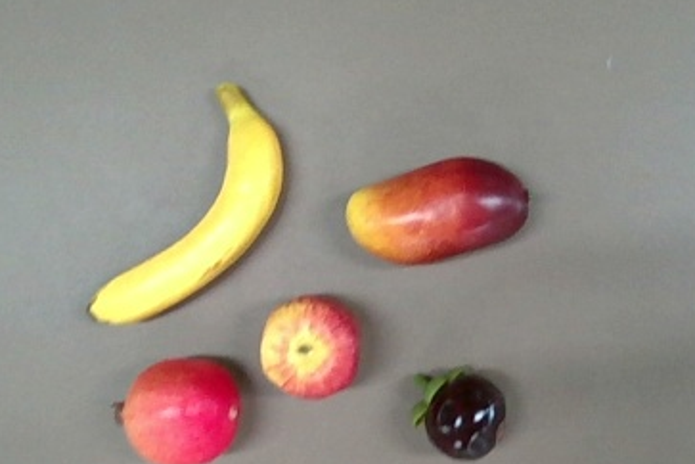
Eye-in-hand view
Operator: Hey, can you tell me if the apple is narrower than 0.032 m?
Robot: nope
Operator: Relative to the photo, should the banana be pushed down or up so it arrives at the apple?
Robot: down
